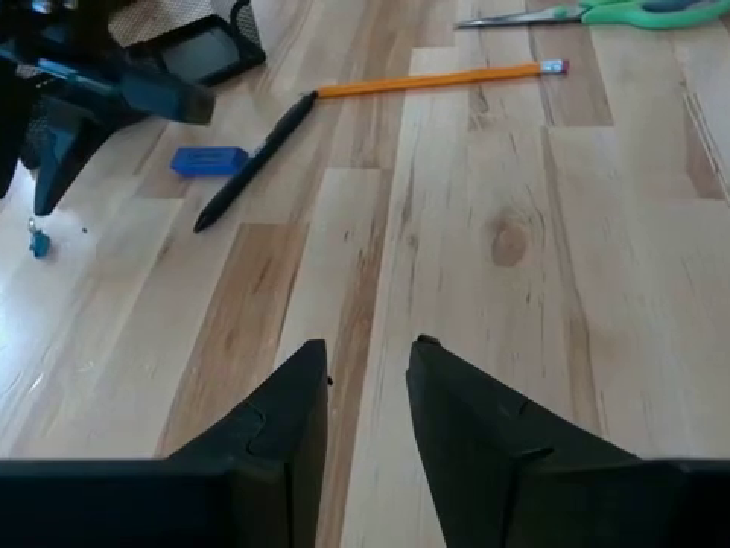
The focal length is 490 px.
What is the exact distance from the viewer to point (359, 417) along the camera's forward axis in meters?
0.210

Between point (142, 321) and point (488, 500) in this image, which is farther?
point (142, 321)

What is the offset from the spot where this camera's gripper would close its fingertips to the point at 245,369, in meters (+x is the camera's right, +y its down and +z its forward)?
(-0.059, 0.025, 0.118)

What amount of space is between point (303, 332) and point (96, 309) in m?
0.117

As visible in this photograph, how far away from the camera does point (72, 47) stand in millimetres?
238

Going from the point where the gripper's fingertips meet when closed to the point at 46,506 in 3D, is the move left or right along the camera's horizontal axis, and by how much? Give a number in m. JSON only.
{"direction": "left", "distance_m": 0.025}

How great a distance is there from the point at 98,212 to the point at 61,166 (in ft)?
0.165

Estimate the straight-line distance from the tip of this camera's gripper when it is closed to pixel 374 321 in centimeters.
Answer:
12.8

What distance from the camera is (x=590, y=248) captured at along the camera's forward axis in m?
0.254

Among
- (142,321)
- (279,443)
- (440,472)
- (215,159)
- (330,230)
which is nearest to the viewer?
(279,443)

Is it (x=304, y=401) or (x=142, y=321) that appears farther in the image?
(x=142, y=321)

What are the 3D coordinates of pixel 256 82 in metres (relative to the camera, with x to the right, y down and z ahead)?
(-0.085, -0.149, 0.379)

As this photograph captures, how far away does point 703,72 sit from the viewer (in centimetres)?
33.2

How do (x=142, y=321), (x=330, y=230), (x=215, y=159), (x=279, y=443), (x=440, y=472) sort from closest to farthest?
(x=279, y=443)
(x=440, y=472)
(x=142, y=321)
(x=330, y=230)
(x=215, y=159)

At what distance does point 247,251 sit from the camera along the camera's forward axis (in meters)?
0.272

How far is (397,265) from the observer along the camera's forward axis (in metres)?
0.258

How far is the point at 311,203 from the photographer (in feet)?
0.958

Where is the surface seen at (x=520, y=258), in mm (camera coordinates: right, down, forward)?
(78, -8, 254)

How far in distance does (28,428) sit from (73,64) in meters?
0.180

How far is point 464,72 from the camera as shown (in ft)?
1.159

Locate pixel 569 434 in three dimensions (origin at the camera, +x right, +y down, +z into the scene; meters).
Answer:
(0.027, 0.021, 0.067)

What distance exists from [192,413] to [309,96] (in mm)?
233

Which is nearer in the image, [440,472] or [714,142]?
[440,472]

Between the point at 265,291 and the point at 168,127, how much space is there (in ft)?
0.589

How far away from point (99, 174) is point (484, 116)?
0.263m

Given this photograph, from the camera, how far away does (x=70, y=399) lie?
0.225 meters

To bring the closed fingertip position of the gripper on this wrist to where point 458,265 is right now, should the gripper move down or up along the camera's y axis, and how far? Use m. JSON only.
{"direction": "up", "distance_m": 0.024}
